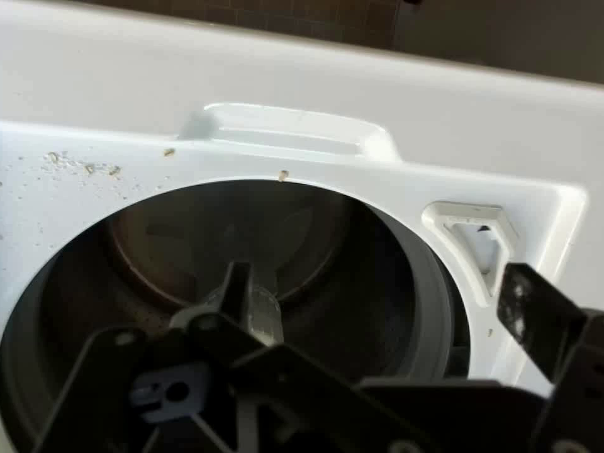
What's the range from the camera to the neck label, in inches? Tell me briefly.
There isn't a neck label in this view.
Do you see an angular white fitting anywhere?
Yes.
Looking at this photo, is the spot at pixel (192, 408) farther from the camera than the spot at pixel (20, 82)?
No.
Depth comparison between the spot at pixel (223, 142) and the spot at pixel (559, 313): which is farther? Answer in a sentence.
Given the spot at pixel (223, 142) and the spot at pixel (559, 313), the farther one from the lens is the spot at pixel (223, 142).
